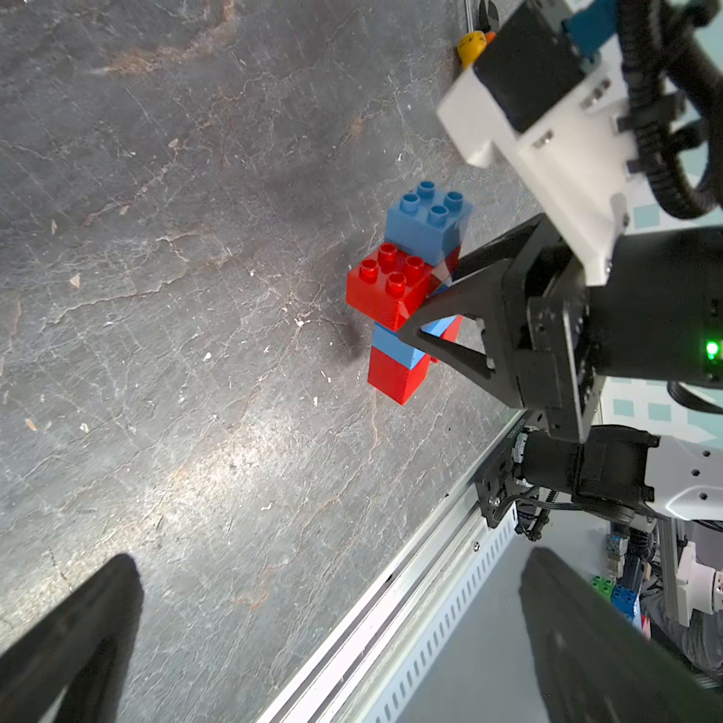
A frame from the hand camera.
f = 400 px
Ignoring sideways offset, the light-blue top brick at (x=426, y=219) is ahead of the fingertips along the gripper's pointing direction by 0.143 m.
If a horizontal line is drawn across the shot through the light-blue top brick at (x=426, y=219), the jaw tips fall below it.
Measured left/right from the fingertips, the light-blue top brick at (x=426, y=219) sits 0.049 m to the right.
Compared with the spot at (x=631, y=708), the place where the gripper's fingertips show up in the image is higher.
